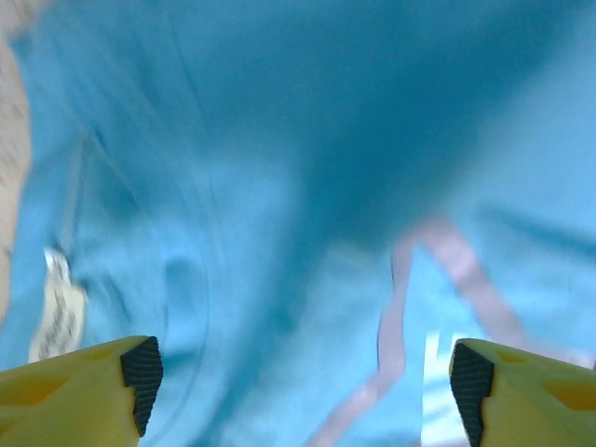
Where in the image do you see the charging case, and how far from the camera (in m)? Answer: not in view
What's the camera depth reading for the surface at column 214, row 355, in m? Digits only. Answer: 0.148
What is the Euclidean distance between the surface at column 272, row 392 and the surface at column 382, row 192, in m? Digits only. Answer: 0.096
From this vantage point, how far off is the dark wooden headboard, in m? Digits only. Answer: not found
Give a pixel on the white tag, and its distance along the optical axis in m. Answer: column 59, row 312, 0.137 m
